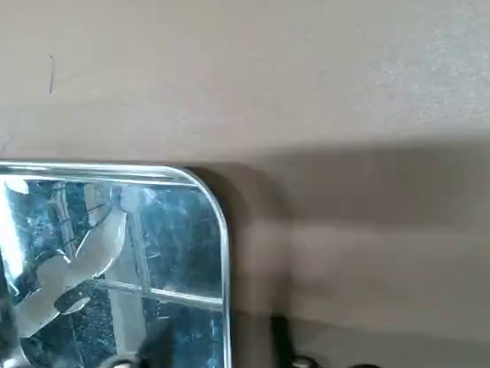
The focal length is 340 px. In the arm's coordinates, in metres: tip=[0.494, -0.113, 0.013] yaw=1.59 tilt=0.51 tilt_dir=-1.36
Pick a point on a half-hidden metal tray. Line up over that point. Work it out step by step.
Half-hidden metal tray: at (80, 253)
Going straight down, the gripper lands at: (230, 323)
Gap right in the picture ≈ -0.107 m
Gap up in the picture ≈ 0.018 m
Picture right, in the arm's axes = (cos(yaw), sin(yaw)) = (cos(1.59), sin(1.59)) = (-0.019, 1.000)
Picture up, in the arm's axes = (-sin(yaw), cos(yaw)) = (-1.000, -0.019)
Move = gap right × picture right + gap up × picture up = -0.107 × (-0.019, 1.000) + 0.018 × (-1.000, -0.019) = (-0.016, -0.107) m
Goal = tip + move = (0.494, -0.113) + (-0.016, -0.107) = (0.478, -0.220) m
Distance to move = √((-0.016)² + (-0.107)²) = 0.108 m
Already lined up (within 0.02 m)? 0.108 ≥ 0.02, so no
